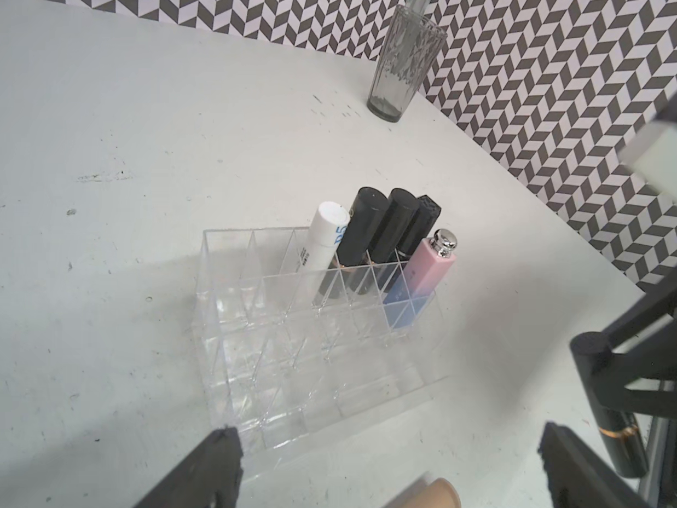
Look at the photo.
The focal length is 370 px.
Prompt: aim check on the white lipstick at 326,238, tolerance 2 in
Response: Yep.

Prompt: Question for the scene: gripper goes 2 in ahead in its facing direction — is the white lipstick at 326,238 still beyond it?
Response: Yep.

